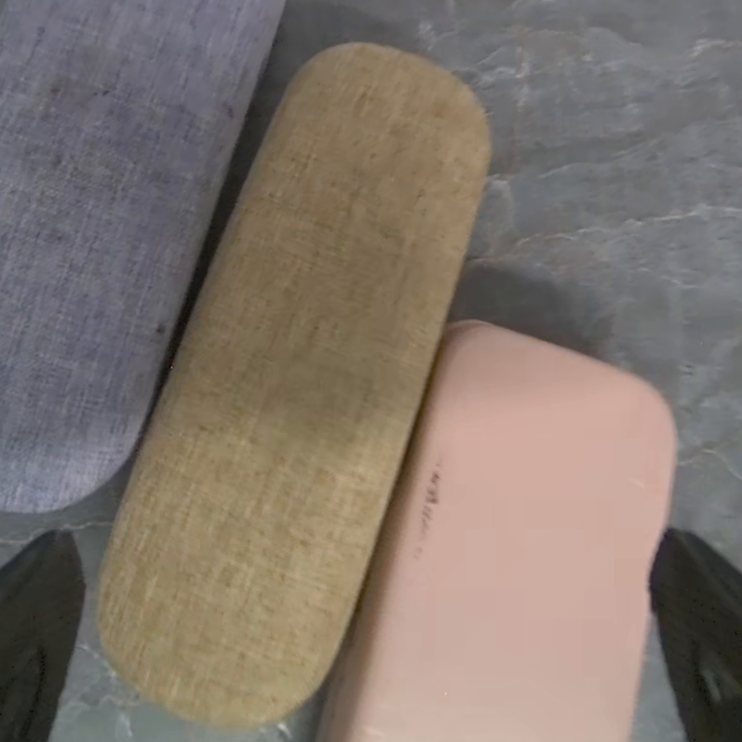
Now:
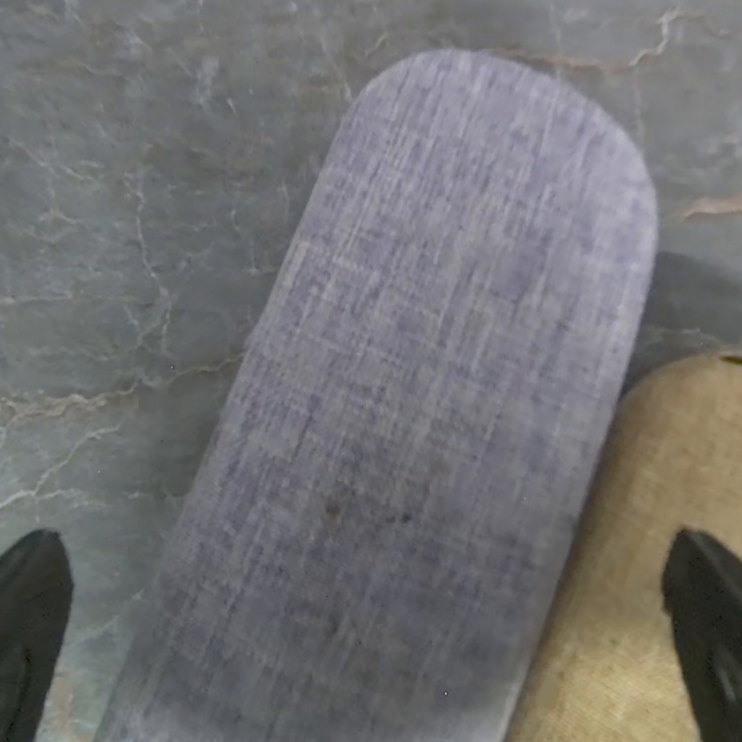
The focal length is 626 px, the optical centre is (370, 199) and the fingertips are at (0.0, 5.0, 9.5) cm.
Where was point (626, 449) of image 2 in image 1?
[286, 94]
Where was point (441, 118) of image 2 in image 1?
out of view
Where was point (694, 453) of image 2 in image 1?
[323, 83]
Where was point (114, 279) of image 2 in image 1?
out of view
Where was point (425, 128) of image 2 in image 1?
out of view
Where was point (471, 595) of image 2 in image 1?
[153, 140]
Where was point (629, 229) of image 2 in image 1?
out of view
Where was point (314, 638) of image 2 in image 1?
[45, 167]
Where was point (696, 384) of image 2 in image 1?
[331, 50]
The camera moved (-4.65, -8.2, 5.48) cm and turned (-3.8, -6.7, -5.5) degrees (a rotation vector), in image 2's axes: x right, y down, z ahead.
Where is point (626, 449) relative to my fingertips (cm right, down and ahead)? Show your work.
In image 1: (286, 94)
Lens distortion: small
With the camera's turn undone = (286, 94) rotated by (3.8, 6.7, 5.5) degrees = (371, 48)
Shift in y = 48 − 449 = -401 px
Pixels from centre = 48 − 199 = -151 px
Depth = (focal length × move down − pixels from centre × move ahead) ÷ shift = (626 × (-8.2) − (-151) × 5.48) ÷ (-401) = (-5133.2 − (-827.48)) ÷ (-401) = -4305.72 ÷ (-401) = 10.7 cm
Right of the camera ≈ 4.4 cm
Down from the camera ≈ 4.0 cm
From the fingertips = (right, down, depth) − fingertips = (4.4, 4.0, 10.7) − (0.0, 5.0, 9.5) = (4.4, -1.0, 1.2) cm
Between the fingers? no
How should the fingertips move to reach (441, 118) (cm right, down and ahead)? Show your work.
In image 1: out of view, so can't triangulate
Estimated depth ≈ 10.5 cm
Right of the camera = (x − centre x) × depth ÷ focal length = (441 − 370) × 10.5 ÷ 626 = 1.2 cm
Down from the camera = (y − centre y) × depth ÷ focal length = (118 − 199) × 10.5 ÷ 626 = -1.4 cm
From the fingertips = (right, down, depth) − fingertips = (1.2, -1.4, 10.5) − (0.0, 5.0, 9.5) = (1.2, -6.4, 1.0) cm
Between the fingers? no
